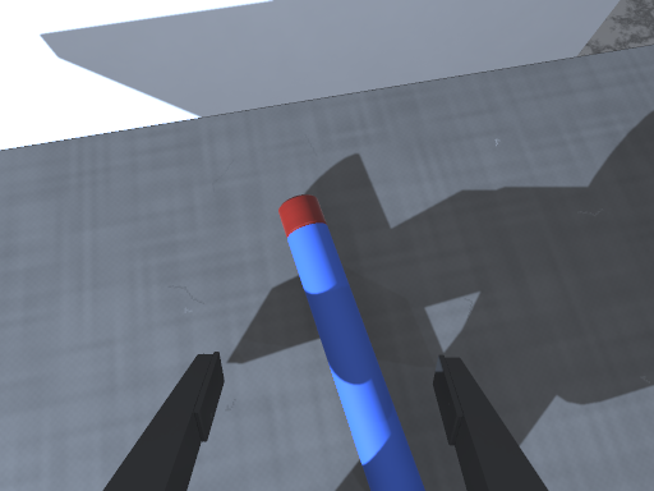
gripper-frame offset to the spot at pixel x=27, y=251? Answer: 0.115 meters left, 0.021 meters up and 0.036 meters forward.
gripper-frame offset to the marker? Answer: 0.007 meters right, 0.008 meters up and 0.000 meters back.
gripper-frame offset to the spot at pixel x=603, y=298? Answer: 0.101 meters right, 0.009 meters up and 0.026 meters forward.
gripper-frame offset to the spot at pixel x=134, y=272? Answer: 0.073 meters left, 0.015 meters up and 0.031 meters forward.
